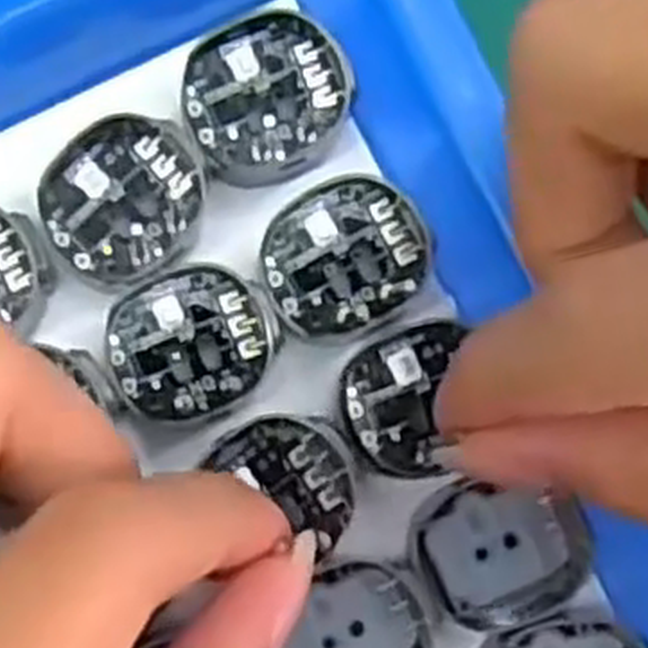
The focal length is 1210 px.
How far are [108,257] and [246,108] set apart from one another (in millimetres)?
35

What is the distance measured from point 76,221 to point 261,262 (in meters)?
0.032

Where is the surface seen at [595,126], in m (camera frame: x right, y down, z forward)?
(0.031, -0.023, 0.147)

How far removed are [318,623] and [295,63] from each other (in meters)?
0.095

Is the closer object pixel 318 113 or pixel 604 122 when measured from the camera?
pixel 604 122

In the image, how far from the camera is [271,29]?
0.691 ft

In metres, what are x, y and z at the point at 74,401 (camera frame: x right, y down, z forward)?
(-0.031, 0.009, 0.148)

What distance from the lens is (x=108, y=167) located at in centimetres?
20.6

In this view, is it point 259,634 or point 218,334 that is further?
point 218,334

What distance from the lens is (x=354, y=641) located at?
20.2 cm

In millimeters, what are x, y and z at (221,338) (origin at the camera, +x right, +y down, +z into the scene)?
(-17, 2, 203)

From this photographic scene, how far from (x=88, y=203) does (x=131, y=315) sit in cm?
2.0

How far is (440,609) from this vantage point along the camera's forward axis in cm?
20.4

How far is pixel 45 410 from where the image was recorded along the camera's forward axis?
0.143 meters

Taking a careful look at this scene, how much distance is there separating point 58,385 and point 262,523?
0.128 feet

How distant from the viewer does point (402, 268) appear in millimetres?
208

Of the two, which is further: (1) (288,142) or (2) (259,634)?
(1) (288,142)

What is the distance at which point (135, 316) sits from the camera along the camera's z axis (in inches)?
7.96

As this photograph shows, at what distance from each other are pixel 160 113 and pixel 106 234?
0.073ft

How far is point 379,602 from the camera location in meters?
0.203

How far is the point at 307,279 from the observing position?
0.207m
